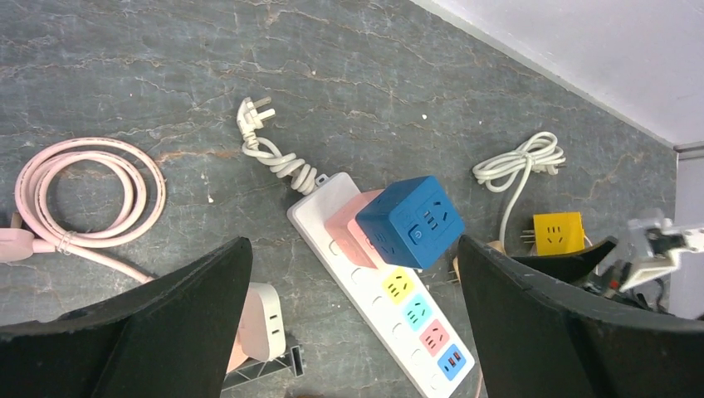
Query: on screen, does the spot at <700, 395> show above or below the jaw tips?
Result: below
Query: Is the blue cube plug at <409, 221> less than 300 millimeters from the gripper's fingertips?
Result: yes
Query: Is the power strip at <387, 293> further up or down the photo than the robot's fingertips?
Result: down
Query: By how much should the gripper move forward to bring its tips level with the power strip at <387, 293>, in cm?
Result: approx. 9.6 centimeters
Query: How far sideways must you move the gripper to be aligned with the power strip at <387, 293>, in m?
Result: right by 0.036 meters
